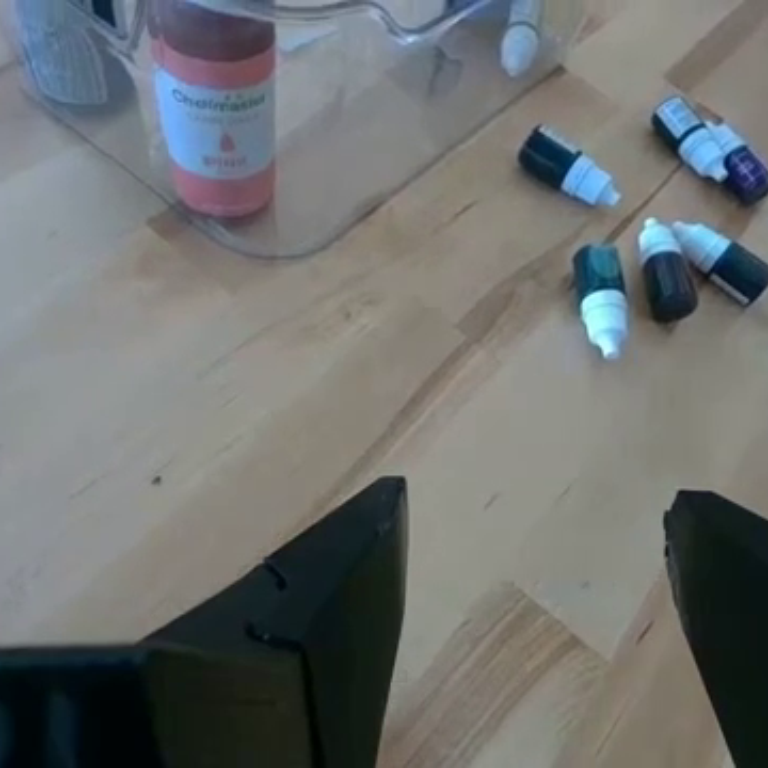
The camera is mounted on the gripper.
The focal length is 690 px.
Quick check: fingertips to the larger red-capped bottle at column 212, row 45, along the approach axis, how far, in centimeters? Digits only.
12.0
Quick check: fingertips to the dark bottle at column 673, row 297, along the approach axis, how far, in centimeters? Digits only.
17.7
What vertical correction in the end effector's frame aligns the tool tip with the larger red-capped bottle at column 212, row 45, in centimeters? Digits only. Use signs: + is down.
-8.1
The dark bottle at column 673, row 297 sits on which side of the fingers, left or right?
right
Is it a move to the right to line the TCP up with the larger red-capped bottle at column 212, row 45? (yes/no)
No
